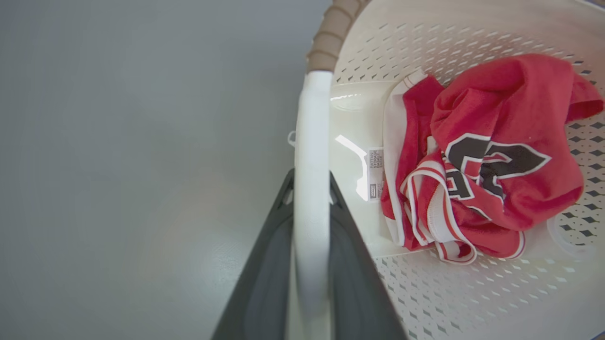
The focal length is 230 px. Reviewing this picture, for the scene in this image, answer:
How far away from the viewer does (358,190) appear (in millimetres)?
227

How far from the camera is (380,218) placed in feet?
0.74

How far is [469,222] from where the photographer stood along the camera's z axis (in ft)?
0.59
